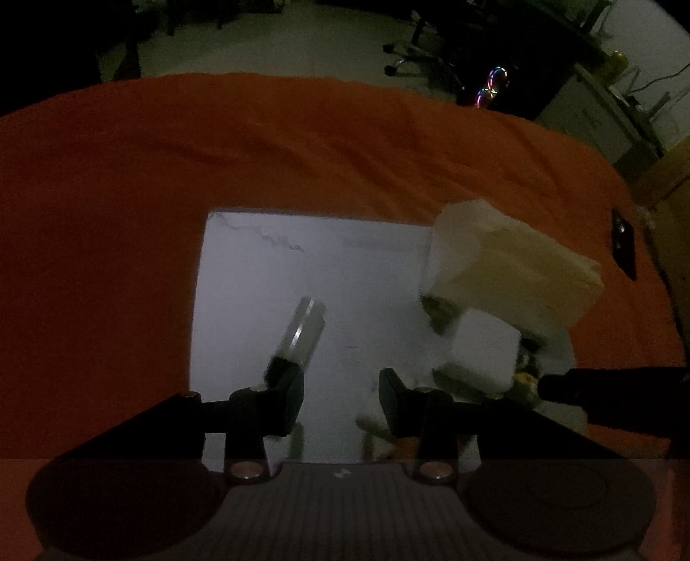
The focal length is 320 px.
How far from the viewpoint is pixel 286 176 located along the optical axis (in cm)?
32.9

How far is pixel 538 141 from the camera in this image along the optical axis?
1.619 ft

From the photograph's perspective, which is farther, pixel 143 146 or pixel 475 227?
pixel 143 146

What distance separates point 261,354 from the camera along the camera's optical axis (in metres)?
0.21

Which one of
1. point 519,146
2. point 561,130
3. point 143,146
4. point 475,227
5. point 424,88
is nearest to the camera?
point 475,227

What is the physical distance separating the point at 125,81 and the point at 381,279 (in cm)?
51.9

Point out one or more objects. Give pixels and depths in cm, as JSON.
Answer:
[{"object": "white sheet", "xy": [259, 281], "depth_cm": 23.3}, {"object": "orange cloth", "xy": [130, 194], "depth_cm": 27.4}]

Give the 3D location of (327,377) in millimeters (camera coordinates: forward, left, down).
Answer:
(217, 10, 53)

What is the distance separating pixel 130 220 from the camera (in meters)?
0.26

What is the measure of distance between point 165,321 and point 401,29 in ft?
8.23

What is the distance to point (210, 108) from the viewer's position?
0.35 metres

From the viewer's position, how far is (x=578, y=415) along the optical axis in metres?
0.25

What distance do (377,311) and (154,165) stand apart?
290 mm

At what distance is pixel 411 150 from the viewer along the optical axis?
0.40 m

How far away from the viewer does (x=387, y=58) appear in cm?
139.5

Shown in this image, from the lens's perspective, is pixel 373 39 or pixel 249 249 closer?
pixel 249 249

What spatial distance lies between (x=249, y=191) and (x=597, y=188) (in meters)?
0.68

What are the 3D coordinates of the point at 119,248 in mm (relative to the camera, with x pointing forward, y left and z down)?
(250, 212, -49)
